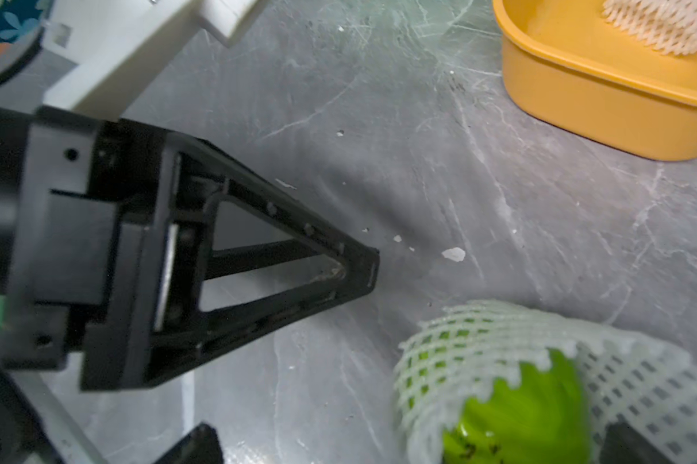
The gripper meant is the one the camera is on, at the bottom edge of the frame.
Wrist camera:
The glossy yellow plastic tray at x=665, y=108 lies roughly 7.7 inches from the fingertips.
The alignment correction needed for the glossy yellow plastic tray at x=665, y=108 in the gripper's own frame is 5.2 inches to the right and 2.0 inches up.
